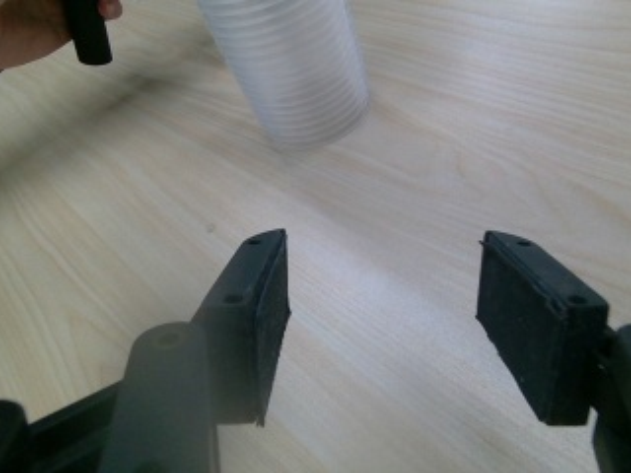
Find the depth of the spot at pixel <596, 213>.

Somewhere near 16.5 centimeters.

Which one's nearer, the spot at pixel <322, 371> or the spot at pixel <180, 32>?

It looks like the spot at pixel <322, 371> is nearer.

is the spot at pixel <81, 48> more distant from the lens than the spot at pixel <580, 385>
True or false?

true

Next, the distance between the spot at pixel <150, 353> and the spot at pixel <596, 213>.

It comes to 17.2 centimeters.

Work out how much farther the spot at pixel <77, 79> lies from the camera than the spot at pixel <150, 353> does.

By about 33.3 centimeters.

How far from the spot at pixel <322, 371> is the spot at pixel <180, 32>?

Close to 35.4 centimeters.

